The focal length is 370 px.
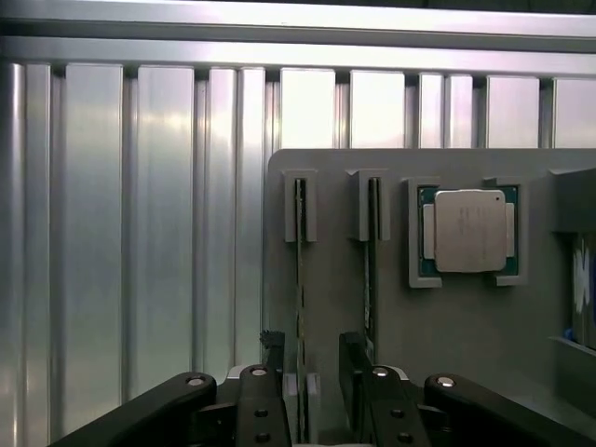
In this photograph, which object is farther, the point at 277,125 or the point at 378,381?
the point at 277,125

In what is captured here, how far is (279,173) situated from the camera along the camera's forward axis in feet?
0.66

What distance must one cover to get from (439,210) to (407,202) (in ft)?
0.05

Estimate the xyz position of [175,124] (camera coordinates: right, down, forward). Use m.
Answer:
(-0.068, -0.058, 0.205)

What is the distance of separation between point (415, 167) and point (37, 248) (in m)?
0.21

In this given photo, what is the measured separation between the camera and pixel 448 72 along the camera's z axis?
0.21 m

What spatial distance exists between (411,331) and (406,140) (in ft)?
0.35

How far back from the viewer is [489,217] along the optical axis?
0.19m

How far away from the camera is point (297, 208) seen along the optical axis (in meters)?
0.18

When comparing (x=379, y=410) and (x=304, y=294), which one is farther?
(x=304, y=294)

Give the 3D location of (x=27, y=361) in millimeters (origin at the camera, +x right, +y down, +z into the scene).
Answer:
(-151, 75, 203)

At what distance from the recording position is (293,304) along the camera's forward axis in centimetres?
20.2

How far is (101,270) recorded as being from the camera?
20.4 cm

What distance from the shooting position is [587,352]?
18.6 cm

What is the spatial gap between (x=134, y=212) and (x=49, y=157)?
5.6 cm

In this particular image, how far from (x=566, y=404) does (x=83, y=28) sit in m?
0.35

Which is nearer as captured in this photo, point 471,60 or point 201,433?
point 201,433

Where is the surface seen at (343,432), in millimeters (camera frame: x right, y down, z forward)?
(25, 114, 202)

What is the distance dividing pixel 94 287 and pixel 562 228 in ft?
0.86

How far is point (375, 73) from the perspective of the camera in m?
0.21

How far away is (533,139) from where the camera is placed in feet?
0.69
